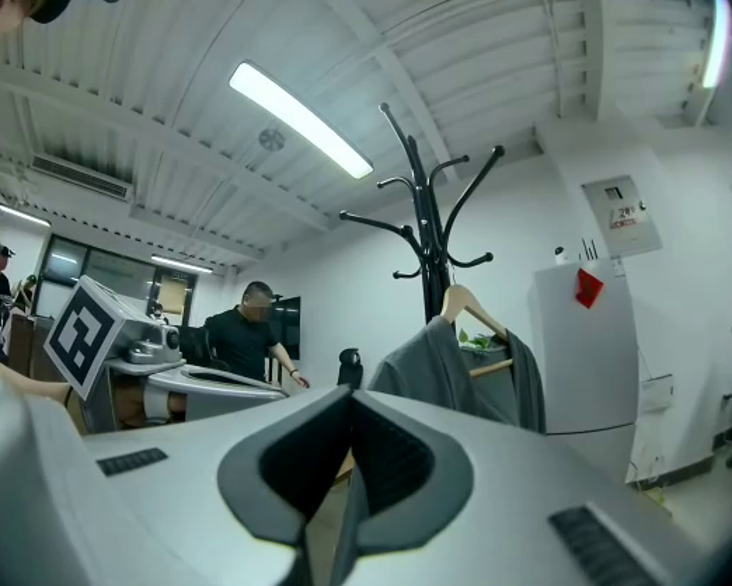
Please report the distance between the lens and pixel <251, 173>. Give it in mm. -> 1772
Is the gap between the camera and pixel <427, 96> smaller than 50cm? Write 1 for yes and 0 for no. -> 0
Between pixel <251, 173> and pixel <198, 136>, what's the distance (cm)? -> 62.5
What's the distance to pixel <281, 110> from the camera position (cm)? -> 91.7
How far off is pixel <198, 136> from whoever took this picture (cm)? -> 125.8
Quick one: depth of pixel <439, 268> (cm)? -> 39.6
